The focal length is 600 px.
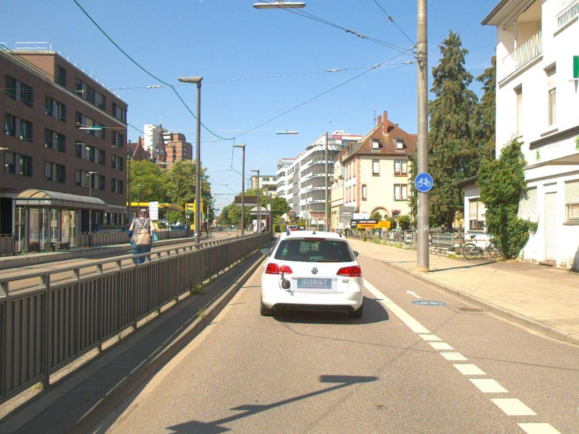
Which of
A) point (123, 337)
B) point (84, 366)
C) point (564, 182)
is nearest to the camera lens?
point (84, 366)

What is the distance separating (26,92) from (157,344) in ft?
170

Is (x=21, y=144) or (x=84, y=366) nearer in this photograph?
(x=84, y=366)

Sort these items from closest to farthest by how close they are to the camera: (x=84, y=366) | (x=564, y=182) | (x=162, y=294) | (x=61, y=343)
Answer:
(x=61, y=343), (x=84, y=366), (x=162, y=294), (x=564, y=182)

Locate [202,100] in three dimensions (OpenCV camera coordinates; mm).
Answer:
(-2123, -2709, 14688)

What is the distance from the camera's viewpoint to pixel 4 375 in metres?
4.37

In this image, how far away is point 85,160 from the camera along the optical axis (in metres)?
67.0

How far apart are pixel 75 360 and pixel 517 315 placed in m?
7.61

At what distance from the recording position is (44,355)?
5.08 meters

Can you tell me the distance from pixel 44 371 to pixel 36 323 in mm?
395

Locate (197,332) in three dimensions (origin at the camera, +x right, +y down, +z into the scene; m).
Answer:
(-1.30, 1.55, 8.49)

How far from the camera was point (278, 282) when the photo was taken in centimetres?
914

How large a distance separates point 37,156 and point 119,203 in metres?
25.0

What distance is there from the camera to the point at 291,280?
29.9 feet

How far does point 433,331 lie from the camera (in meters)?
9.15

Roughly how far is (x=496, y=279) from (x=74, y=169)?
5498 centimetres

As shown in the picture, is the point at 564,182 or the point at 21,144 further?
the point at 21,144

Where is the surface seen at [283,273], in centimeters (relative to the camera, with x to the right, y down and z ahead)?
(-9, 82, 913)

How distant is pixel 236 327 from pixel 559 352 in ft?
15.8

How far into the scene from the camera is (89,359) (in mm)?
6148

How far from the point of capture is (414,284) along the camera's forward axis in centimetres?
1740

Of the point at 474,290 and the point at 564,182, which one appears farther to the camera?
the point at 564,182

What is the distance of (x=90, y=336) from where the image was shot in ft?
20.2
